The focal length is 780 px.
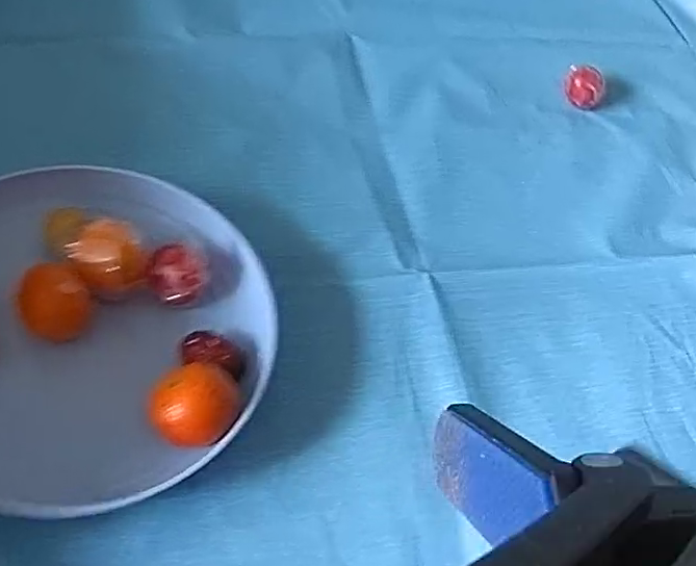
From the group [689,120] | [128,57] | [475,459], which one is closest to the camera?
[475,459]

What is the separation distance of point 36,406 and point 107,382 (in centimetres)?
3.5

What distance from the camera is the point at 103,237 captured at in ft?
1.182

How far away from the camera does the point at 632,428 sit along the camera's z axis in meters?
0.388

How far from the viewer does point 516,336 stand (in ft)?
1.351

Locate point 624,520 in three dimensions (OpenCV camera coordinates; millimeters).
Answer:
(35, 29, 89)

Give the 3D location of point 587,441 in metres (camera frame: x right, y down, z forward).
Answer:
(0.125, 0.081, 0.380)

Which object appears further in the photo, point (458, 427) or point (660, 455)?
point (660, 455)

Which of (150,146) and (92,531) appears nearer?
(92,531)

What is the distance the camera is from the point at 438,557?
332mm

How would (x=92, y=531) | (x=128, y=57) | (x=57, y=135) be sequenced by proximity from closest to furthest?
(x=92, y=531)
(x=57, y=135)
(x=128, y=57)

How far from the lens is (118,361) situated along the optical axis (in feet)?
1.159

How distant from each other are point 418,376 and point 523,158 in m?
0.187

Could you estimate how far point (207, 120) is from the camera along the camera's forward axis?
1.555ft

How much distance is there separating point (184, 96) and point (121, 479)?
0.875ft

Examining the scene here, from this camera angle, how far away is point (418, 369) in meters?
0.390

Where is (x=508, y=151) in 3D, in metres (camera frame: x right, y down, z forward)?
(0.108, -0.084, 0.500)

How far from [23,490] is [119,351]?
86 mm

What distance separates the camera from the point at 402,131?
49.7 centimetres

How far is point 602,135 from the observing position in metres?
0.528

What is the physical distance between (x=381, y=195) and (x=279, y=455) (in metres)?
0.179

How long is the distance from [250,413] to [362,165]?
20.0cm

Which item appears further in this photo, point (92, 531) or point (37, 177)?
point (37, 177)
